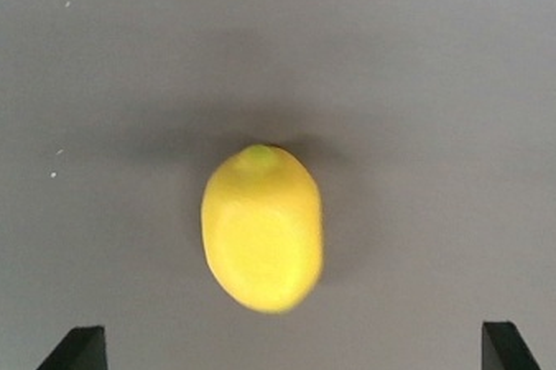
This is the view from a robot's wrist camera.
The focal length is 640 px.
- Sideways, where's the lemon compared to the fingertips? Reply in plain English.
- 2.4 cm to the left to line up with the lemon.
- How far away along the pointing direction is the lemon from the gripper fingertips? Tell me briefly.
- Approx. 14.0 cm.
